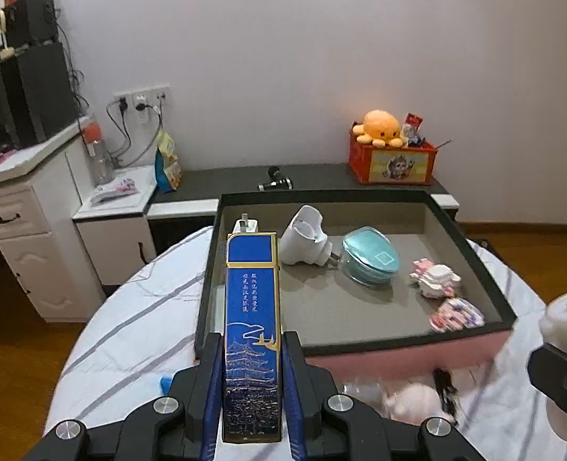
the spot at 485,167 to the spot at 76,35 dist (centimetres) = 203.2
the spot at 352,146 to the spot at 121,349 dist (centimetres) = 126.4
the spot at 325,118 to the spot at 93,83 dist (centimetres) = 100.5
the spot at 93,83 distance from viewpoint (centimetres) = 111.0
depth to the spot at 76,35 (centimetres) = 97.0
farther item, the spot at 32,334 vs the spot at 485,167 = spot at 485,167
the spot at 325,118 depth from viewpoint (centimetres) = 131.6
